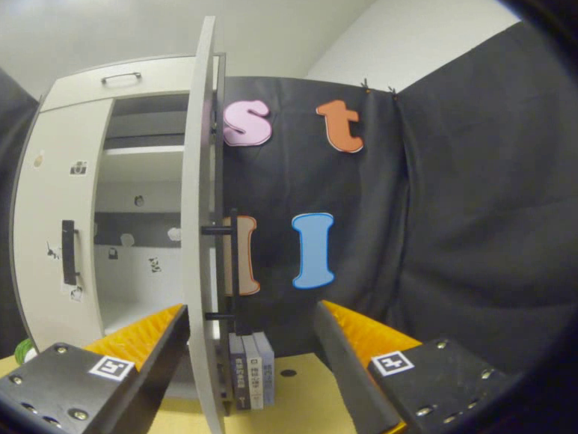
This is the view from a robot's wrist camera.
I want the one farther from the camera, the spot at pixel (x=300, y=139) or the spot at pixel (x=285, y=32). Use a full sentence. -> Of the spot at pixel (x=300, y=139) and the spot at pixel (x=285, y=32), the more remote from the camera is the spot at pixel (x=285, y=32).
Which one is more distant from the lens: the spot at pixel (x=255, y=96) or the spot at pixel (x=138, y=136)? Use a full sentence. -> Of the spot at pixel (x=255, y=96) and the spot at pixel (x=138, y=136), the one sitting further away is the spot at pixel (x=255, y=96).
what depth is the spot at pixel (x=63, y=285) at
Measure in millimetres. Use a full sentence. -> Seen from the camera, the spot at pixel (x=63, y=285) lies at a depth of 321 mm.
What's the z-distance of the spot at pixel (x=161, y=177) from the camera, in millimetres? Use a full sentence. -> Relative to the camera, the spot at pixel (x=161, y=177) sits at a depth of 613 mm.
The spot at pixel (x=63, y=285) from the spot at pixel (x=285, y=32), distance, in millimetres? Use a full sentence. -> The distance from the spot at pixel (x=63, y=285) to the spot at pixel (x=285, y=32) is 2336 mm.
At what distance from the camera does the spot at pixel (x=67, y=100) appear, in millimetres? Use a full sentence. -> In this image, the depth of the spot at pixel (x=67, y=100) is roughly 345 mm.
